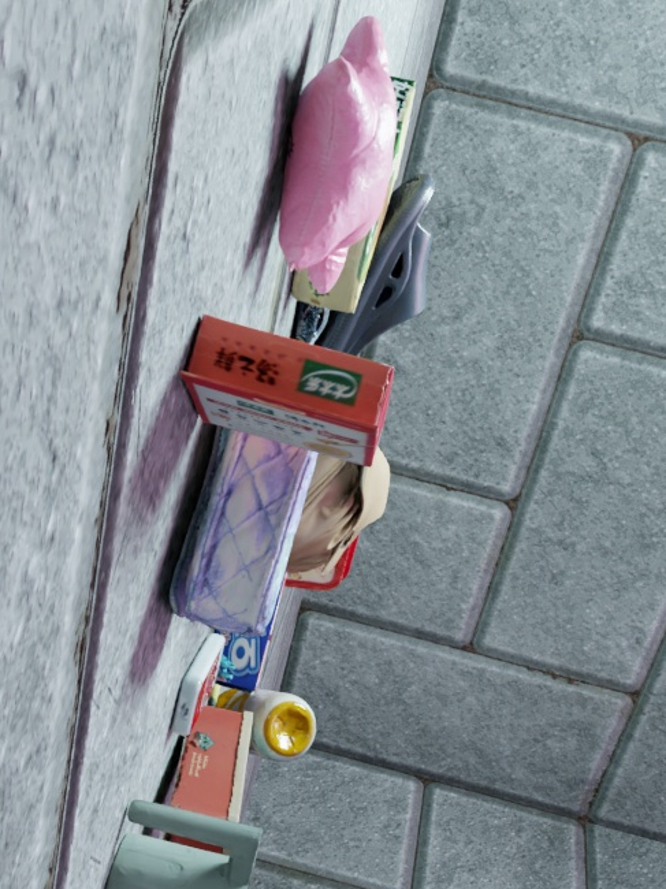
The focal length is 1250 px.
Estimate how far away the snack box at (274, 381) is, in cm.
72.8
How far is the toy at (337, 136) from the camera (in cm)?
86.1
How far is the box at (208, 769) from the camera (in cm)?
116.4
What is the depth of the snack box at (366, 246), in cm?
117.3
